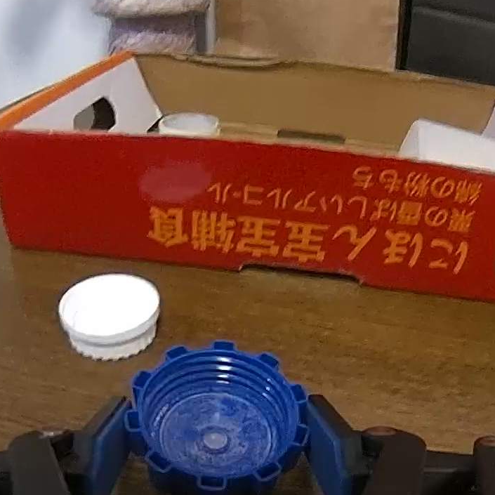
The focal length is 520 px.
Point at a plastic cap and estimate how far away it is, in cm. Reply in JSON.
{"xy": [109, 314], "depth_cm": 20.2}
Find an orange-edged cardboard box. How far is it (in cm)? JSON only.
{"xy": [304, 181], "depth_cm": 21.9}
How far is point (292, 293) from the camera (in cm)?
24.3
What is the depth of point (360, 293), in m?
0.244
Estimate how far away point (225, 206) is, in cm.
23.4
